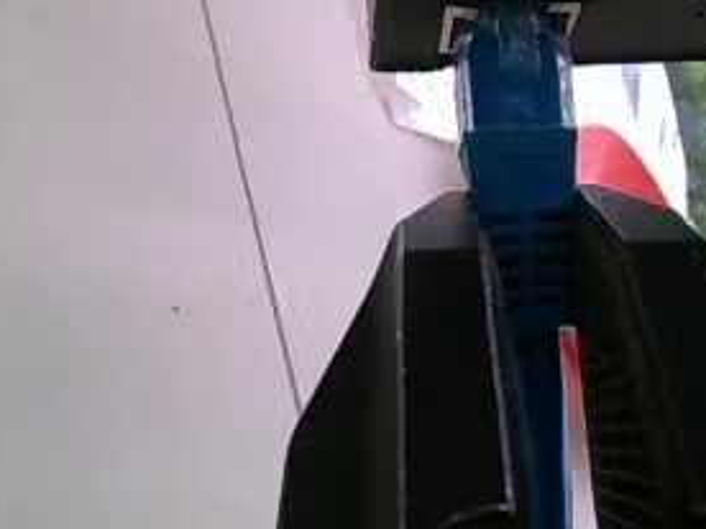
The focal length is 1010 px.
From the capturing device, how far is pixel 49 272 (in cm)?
21.7

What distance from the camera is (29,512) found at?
18.9 cm

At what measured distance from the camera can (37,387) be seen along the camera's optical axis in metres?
0.20

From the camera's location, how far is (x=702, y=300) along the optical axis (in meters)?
0.07

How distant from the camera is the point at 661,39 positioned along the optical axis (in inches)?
4.04

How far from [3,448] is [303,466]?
13.8 centimetres

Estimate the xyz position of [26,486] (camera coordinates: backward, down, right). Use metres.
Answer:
(-0.191, 0.041, -0.060)

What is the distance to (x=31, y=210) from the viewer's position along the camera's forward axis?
220mm

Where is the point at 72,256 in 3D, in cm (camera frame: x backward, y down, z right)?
(-22.4, -0.2, -6.1)

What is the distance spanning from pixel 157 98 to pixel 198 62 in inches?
1.12

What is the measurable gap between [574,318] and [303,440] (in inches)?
1.35

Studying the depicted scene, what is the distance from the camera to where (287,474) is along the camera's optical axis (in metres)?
0.07

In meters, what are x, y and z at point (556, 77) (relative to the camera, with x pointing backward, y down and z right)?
(-0.092, -0.017, 0.019)

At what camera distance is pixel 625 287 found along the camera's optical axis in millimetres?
76

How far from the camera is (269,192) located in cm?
30.2
